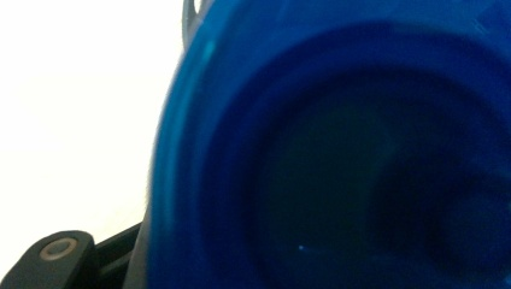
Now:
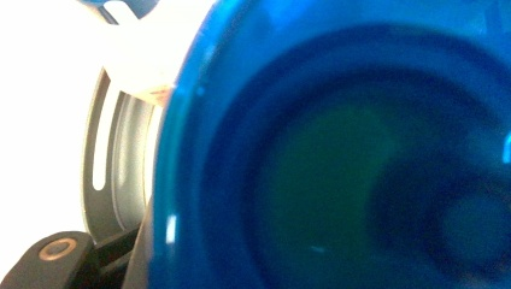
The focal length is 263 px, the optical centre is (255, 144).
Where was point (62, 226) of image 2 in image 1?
[131, 60]
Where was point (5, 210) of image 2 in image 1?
[70, 27]
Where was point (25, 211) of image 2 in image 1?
[93, 33]
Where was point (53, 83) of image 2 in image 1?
out of view
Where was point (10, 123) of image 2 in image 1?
out of view
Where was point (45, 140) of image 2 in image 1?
out of view
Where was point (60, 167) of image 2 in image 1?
out of view
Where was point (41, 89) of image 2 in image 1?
out of view
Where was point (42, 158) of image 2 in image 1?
out of view
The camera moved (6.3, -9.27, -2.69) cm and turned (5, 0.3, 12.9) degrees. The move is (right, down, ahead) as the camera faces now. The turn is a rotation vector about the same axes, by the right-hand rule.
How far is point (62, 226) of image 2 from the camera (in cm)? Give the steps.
Match in image 1: (131, 60)
Lens distortion: small
Corrected for the turn = (131, 60) rotated by (-5, -0.3, -12.9) degrees = (119, 113)
Parallax in y = 113 - 226 = -113 px
Pixels from centre = 113 - 144 = -31 px
Depth = (focal length · move down - pixels from centre · move ahead) / parallax = (263 · (-9.27) - (-31) · (-2.69)) / (-113) = (-2438.01 - 83.39) / (-113) = -2521.4 / (-113) = 22.3 cm
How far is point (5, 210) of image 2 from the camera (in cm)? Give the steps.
Match in image 1: (70, 27)
Lens distortion: small
Corrected for the turn = (70, 27) rotated by (-5, -0.3, -12.9) degrees = (55, 96)
Parallax in y = 96 - 210 = -114 px
Pixels from centre = 96 - 144 = -48 px
Depth = (focal length · move down - pixels from centre · move ahead) / parallax = (263 · (-9.27) - (-48) · (-2.69)) / (-114) = (-2438.01 - 129.12) / (-114) = -2567.13 / (-114) = 22.5 cm
